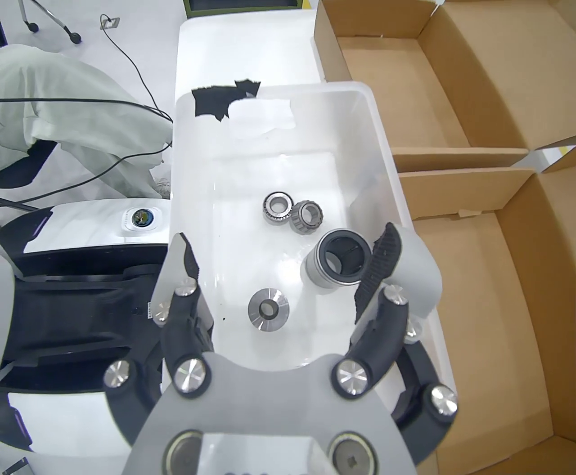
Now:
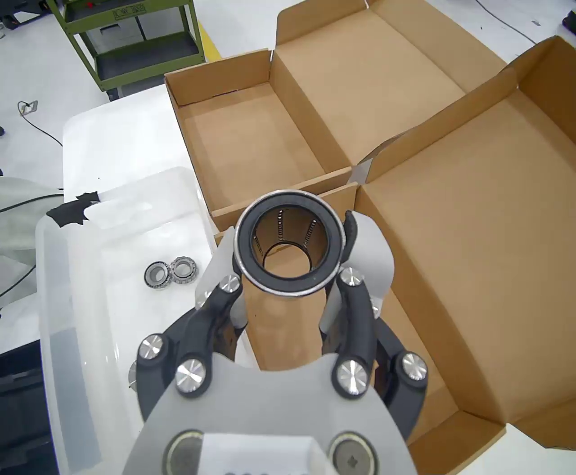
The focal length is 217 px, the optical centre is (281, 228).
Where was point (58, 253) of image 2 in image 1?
[190, 144]
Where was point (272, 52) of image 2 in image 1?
[437, 7]
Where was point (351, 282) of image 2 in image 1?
moved
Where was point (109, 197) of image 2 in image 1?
[268, 95]
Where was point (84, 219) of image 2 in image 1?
[225, 115]
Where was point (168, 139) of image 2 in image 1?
[299, 67]
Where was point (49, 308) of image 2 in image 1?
[182, 200]
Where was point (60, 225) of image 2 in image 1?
[197, 113]
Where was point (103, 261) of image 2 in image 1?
[213, 175]
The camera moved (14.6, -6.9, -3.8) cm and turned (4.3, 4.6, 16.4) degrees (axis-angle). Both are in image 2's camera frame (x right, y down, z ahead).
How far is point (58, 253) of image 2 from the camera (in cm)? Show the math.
Same point in image 1: (190, 144)
Lens distortion: too large to triangulate
Estimated depth ≈ 25.1 cm
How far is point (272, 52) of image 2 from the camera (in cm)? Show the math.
Same point in image 1: (437, 7)
Lens distortion: too large to triangulate
Estimated depth ≈ 40.6 cm
